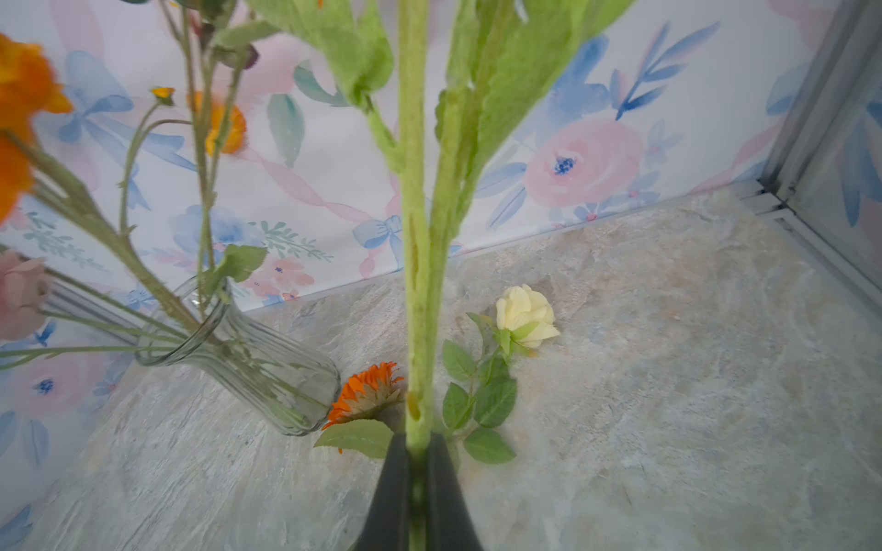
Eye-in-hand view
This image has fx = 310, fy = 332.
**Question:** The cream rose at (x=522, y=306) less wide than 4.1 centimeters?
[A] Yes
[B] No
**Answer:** [B] No

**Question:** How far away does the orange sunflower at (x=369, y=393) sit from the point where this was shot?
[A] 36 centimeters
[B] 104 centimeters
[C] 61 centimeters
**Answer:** [A] 36 centimeters

